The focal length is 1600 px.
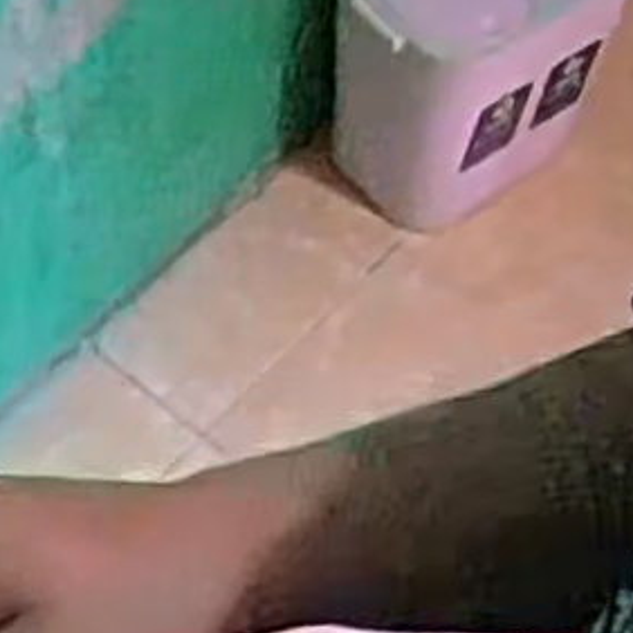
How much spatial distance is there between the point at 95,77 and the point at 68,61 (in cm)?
7.7

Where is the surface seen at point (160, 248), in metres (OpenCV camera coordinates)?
(-0.180, -0.079, 1.832)

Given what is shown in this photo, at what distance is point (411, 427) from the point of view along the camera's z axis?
1.570ft

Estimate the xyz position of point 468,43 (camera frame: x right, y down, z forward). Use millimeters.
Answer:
(160, -291, 1727)

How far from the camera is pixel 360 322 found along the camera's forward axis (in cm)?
195.8

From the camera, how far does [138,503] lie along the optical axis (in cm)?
41.4

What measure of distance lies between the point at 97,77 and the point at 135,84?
0.207 ft

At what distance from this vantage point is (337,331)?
194.4 centimetres

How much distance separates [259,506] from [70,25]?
1.126 m

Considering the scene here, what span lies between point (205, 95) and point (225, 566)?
1.366 meters

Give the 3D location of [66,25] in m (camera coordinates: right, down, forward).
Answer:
(-0.232, -0.269, 1.469)

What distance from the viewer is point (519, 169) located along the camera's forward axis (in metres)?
1.952

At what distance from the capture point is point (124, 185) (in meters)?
1.699

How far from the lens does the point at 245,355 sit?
190.4cm

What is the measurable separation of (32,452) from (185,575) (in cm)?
140.9

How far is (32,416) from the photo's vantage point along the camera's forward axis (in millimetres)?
1786

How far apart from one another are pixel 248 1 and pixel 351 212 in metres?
0.321

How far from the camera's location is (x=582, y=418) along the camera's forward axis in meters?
0.502
